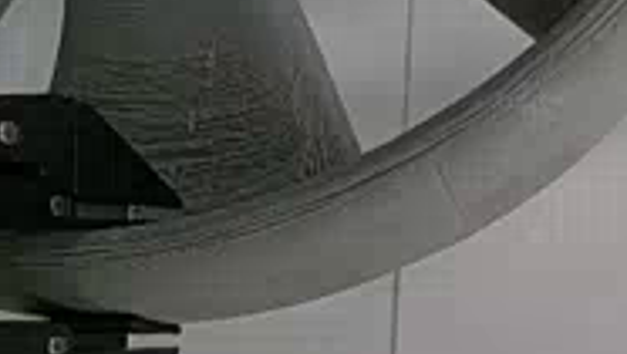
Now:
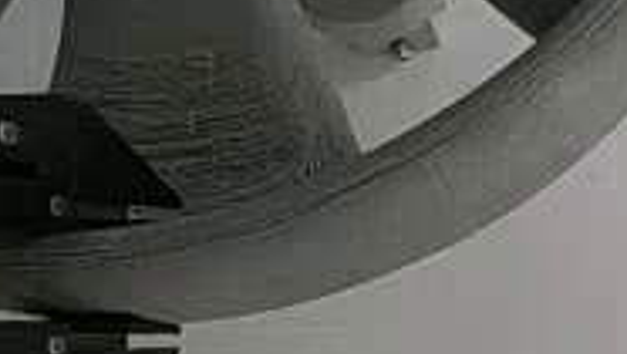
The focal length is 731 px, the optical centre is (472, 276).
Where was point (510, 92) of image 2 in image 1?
moved
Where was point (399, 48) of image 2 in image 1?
out of view
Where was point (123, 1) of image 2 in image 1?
moved
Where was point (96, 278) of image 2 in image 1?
on the gripper
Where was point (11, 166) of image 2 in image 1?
on the gripper
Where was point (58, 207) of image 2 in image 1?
on the gripper
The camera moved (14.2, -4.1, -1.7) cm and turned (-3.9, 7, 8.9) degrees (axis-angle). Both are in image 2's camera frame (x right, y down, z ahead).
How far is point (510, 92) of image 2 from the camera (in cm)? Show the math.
In image 1: it moved, so can't triangulate
Depth ≈ 11.3 cm
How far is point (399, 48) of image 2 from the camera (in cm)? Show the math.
In image 1: out of view, so can't triangulate
Depth ≈ 32.2 cm
